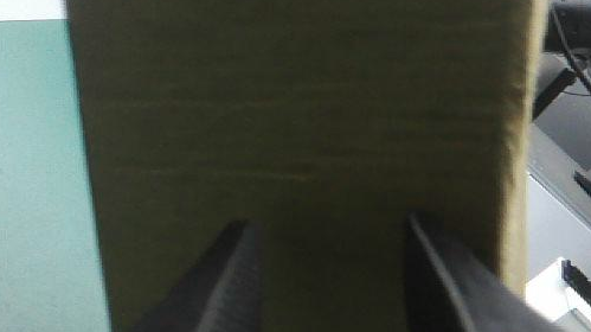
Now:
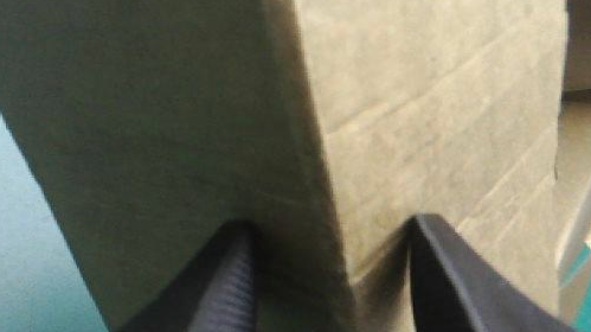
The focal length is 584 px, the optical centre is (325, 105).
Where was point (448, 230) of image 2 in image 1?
on the gripper
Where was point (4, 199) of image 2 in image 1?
out of view
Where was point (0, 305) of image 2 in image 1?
out of view
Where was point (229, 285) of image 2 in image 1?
on the gripper
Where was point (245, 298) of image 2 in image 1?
on the gripper
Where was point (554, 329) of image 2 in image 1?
on the gripper
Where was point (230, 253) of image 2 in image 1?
on the gripper
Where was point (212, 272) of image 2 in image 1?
on the gripper
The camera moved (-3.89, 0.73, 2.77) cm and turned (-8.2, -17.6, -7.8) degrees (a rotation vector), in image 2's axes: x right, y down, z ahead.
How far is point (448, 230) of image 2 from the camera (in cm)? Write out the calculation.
Match in image 1: it moves with the camera, so can't triangulate
Depth by eye ≈ 10.8 cm
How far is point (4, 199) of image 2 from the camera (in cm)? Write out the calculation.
Match in image 1: out of view, so can't triangulate
Depth by eye ≈ 38.5 cm
